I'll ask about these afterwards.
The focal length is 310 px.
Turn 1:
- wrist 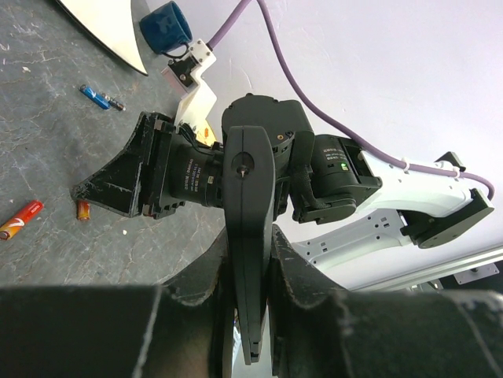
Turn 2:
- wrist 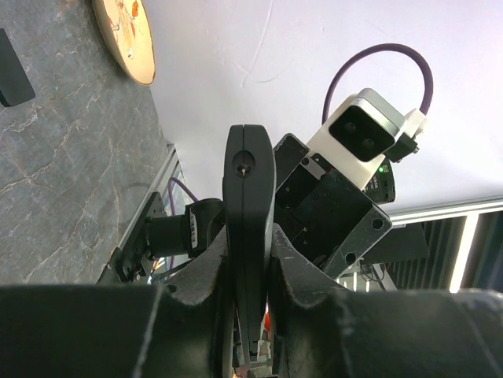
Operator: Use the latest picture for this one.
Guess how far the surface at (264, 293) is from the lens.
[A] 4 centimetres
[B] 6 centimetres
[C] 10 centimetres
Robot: [C] 10 centimetres
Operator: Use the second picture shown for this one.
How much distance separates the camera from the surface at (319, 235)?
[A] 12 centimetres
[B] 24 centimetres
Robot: [B] 24 centimetres
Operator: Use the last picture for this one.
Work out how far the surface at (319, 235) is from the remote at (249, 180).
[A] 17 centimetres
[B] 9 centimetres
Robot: [A] 17 centimetres
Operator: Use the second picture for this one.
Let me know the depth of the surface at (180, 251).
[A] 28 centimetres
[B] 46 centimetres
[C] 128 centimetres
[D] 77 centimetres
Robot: [B] 46 centimetres
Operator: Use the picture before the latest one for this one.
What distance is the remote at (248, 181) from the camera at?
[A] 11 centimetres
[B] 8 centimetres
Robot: [B] 8 centimetres
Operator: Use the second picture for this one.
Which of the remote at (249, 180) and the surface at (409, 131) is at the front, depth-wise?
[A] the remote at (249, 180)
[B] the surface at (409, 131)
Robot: [A] the remote at (249, 180)
